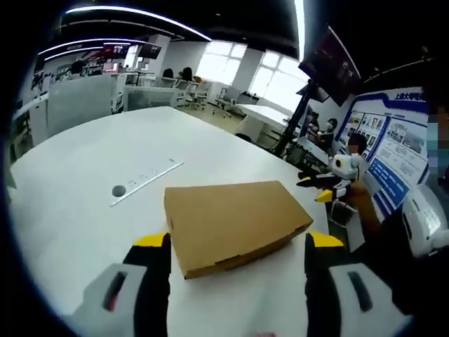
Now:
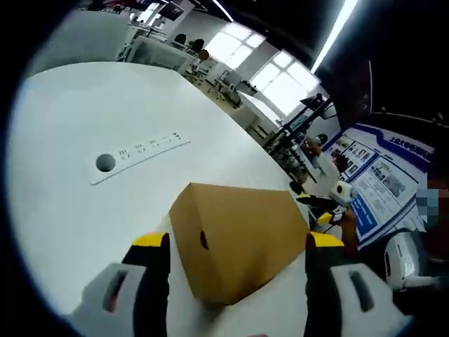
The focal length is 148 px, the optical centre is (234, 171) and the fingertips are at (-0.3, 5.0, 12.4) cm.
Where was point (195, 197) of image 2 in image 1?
[180, 198]
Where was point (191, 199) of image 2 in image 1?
[176, 199]
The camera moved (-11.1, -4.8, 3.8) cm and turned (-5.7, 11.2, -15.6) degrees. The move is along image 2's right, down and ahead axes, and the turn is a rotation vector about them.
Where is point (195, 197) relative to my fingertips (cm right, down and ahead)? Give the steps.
In image 1: (180, 198)
Lens distortion: too large to triangulate
Estimated depth ≈ 17.5 cm
Right of the camera ≈ -4.7 cm
Down from the camera ≈ 3.2 cm
Offset = (right, down, depth) − fingertips = (-4.7, 3.2, 17.5) − (-0.3, 5.0, 12.4) = (-4.4, -1.8, 5.1) cm
If I closed now, would that point be between the fingertips? no
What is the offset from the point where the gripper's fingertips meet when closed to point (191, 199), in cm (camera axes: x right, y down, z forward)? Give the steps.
In image 1: (176, 199)
Lens distortion: too large to triangulate
Estimated depth ≈ 17.7 cm
Right of the camera ≈ -5.3 cm
Down from the camera ≈ 3.4 cm
Offset = (right, down, depth) − fingertips = (-5.3, 3.4, 17.7) − (-0.3, 5.0, 12.4) = (-5.0, -1.6, 5.3) cm
If I closed now, would that point be between the fingertips? no
